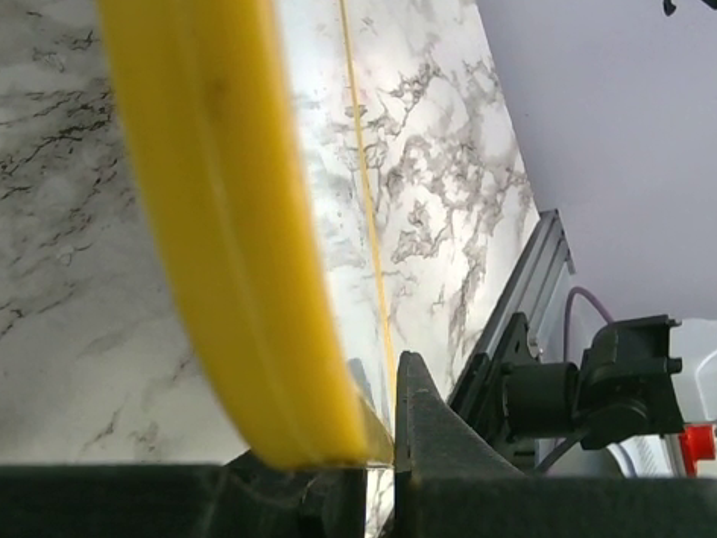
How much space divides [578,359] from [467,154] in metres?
0.349

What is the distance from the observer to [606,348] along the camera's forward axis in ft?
1.432

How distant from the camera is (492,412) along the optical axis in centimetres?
47.0

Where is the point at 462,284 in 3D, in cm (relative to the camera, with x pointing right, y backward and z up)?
(8.5, -48.1, -1.3)

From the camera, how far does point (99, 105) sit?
232 mm

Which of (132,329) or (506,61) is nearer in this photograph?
(132,329)

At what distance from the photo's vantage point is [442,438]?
0.088m

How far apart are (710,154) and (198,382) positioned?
0.601 m

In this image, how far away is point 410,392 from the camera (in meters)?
0.109

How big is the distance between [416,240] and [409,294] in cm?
4.3

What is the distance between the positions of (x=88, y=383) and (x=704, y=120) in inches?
24.87

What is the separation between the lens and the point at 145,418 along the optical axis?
22.6cm

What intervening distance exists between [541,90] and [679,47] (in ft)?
0.472

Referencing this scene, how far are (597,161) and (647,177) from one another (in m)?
0.059

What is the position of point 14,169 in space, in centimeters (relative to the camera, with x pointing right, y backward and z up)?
(-11.1, -20.3, 3.2)

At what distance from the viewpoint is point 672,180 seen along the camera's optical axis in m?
0.645

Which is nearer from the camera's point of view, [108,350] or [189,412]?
[108,350]

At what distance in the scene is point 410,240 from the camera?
41.7 centimetres

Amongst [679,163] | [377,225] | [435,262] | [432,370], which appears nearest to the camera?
[377,225]

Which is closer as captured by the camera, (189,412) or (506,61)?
(189,412)

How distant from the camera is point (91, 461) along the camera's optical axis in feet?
0.679

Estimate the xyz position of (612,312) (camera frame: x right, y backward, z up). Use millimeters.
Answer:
(337, -760, -57)

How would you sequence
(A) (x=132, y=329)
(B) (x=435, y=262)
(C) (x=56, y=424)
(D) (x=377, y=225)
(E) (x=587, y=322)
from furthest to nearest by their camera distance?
1. (E) (x=587, y=322)
2. (B) (x=435, y=262)
3. (D) (x=377, y=225)
4. (A) (x=132, y=329)
5. (C) (x=56, y=424)
